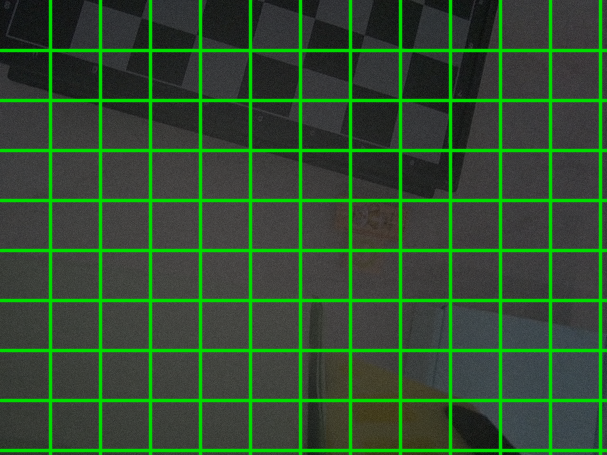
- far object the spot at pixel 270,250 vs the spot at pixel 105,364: the spot at pixel 270,250
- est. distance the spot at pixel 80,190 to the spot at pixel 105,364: 0.27 metres
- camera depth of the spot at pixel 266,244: 0.31 metres
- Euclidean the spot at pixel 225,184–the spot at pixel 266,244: 0.06 metres
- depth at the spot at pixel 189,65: 0.27 metres
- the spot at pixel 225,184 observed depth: 0.31 metres
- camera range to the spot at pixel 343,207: 0.30 metres
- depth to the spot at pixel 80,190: 0.29 metres
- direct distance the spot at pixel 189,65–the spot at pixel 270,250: 0.15 metres
